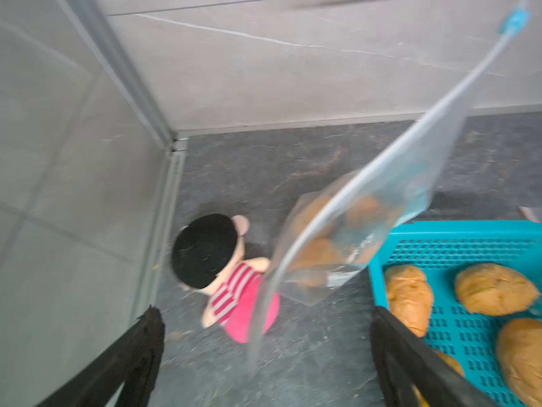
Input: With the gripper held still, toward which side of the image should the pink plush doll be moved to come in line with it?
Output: right
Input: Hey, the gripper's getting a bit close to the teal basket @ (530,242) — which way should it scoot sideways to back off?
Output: left
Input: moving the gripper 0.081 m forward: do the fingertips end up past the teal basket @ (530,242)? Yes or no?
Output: no
